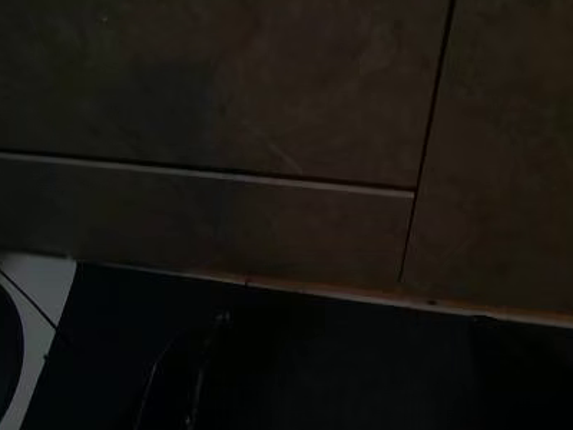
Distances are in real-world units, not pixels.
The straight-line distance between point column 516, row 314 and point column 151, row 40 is 52 centimetres.
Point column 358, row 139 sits 41 centimetres from the camera.
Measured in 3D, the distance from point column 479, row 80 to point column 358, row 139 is 10 centimetres.
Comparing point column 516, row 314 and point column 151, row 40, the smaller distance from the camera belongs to point column 151, row 40.
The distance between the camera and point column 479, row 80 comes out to 34 centimetres.
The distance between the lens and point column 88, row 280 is 82 centimetres.
